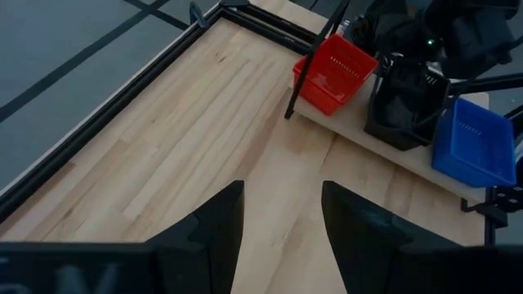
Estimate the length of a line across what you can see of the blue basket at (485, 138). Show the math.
True size ≈ 16.0 cm
Edge pixels: (473, 104), (473, 186)
Apparent size = 186 - 104 = 82 px
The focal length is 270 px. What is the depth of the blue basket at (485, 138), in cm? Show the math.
Depth = focal length * true size / apparent size = 270 * 16.0 / 82 = 52.7 cm
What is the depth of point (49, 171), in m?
0.419
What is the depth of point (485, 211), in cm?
52.2
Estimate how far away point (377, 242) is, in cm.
6.6
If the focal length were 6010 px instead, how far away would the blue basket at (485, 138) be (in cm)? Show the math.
Depth = focal length * true size / apparent size = 6010 * 16.0 / 82 = 1172.7 cm
